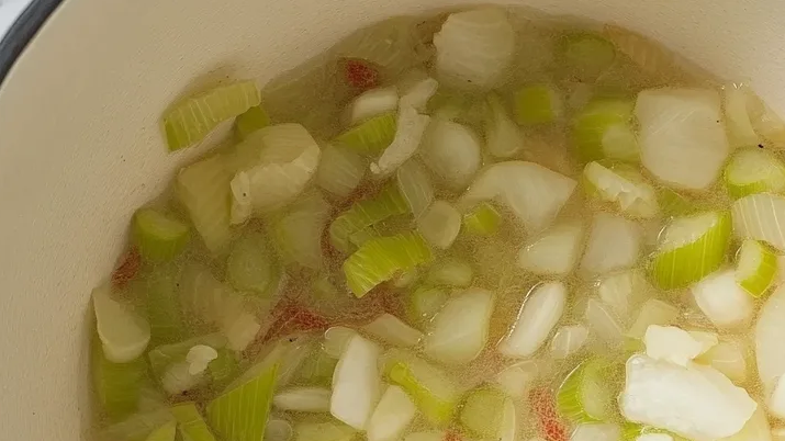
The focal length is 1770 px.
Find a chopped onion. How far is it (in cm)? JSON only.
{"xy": [684, 399], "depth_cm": 34.8}
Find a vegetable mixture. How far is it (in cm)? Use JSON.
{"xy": [495, 406], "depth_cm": 35.8}
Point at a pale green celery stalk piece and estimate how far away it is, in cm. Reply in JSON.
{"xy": [246, 407], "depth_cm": 34.8}
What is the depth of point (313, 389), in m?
0.355
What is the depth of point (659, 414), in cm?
35.0
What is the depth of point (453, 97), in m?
0.363
